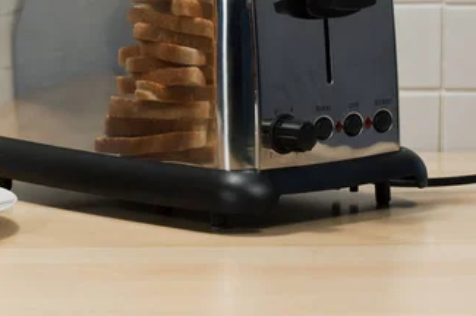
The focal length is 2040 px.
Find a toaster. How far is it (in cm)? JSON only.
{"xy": [196, 54], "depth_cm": 118.8}
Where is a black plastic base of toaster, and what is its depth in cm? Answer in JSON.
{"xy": [195, 177], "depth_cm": 117.5}
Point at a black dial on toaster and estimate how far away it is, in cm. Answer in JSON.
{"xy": [289, 135], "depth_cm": 116.0}
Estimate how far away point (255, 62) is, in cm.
116.6
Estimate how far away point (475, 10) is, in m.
1.536
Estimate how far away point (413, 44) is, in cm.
153.7
